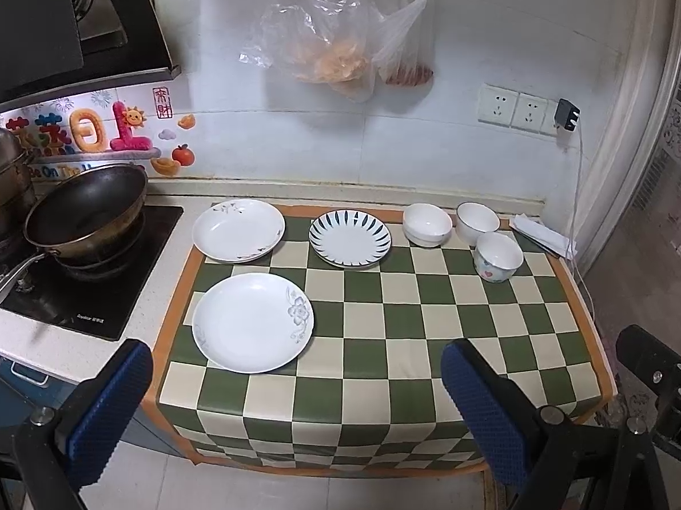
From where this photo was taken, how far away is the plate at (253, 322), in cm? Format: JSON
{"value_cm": 60}
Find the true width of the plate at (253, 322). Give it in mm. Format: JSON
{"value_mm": 208}
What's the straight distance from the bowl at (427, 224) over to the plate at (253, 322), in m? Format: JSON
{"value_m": 0.43}
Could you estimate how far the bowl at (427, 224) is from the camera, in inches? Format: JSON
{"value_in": 29}
